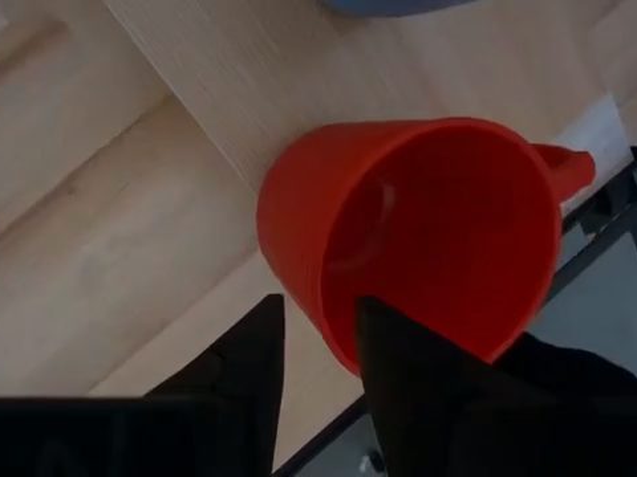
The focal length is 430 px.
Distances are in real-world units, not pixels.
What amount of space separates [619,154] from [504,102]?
0.297 feet

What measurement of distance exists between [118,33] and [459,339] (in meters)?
0.282

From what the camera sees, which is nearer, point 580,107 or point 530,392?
point 530,392

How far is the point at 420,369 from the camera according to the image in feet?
0.227

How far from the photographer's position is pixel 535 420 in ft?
0.144

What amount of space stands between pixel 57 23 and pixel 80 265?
0.547 feet

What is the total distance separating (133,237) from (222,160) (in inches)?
3.54

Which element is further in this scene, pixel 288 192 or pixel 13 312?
pixel 13 312

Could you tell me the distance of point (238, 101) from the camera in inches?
7.19

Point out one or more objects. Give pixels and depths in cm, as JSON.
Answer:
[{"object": "handle", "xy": [572, 166], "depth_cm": 16.0}]

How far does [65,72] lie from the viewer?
0.272 m

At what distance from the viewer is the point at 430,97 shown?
0.208 m

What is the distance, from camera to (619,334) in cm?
165.6

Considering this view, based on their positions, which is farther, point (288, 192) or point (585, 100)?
point (585, 100)

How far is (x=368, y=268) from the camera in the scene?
0.205m

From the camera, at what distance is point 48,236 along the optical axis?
0.967 feet

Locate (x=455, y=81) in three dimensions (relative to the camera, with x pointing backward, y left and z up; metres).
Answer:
(-0.210, -0.065, 0.075)

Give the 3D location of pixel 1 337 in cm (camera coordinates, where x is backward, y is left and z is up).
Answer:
(-30.0, 23.7, -7.4)
